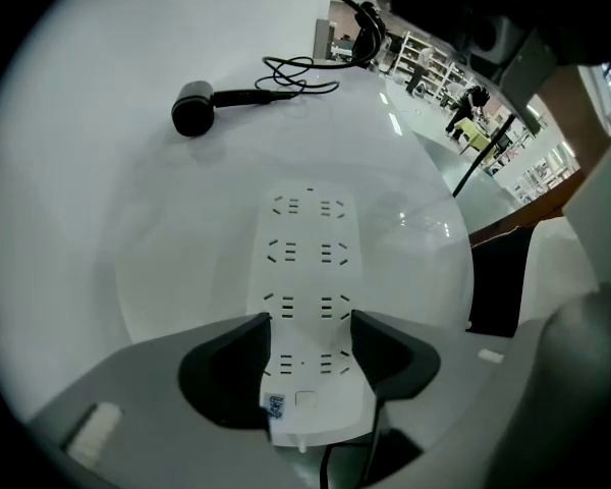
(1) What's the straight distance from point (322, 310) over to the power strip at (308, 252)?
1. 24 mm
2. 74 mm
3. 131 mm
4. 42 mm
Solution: 4
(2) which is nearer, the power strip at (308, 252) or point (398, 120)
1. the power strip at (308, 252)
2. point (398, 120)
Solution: 1
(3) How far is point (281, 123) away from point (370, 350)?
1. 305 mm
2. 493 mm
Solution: 1
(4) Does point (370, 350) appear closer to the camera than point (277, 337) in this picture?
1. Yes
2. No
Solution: 1
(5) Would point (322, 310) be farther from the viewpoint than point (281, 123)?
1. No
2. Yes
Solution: 1
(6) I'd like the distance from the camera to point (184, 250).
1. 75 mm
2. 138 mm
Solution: 2
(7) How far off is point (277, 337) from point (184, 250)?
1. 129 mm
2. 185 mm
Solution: 1
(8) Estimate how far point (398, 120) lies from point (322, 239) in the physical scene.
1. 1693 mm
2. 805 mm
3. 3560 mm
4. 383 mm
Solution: 4
